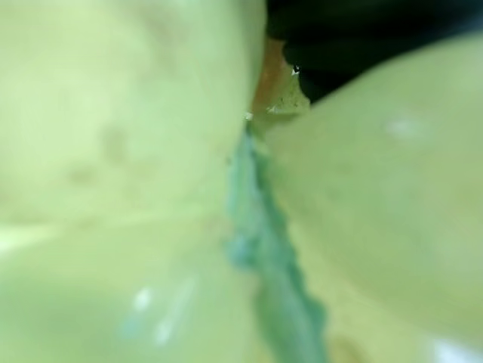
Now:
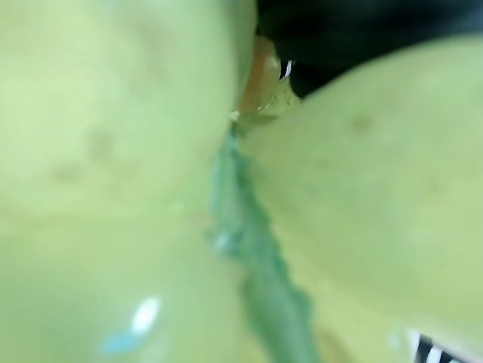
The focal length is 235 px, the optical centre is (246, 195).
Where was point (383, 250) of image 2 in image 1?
out of view
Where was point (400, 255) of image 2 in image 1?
out of view
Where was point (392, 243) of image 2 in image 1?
out of view
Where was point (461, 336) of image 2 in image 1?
out of view
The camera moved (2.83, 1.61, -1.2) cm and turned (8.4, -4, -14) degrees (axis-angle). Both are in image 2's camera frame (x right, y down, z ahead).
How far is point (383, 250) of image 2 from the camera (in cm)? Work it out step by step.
In image 1: out of view, so can't triangulate
Depth ≈ 7.0 cm
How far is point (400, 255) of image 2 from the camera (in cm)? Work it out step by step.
In image 1: out of view, so can't triangulate
Depth ≈ 6.8 cm
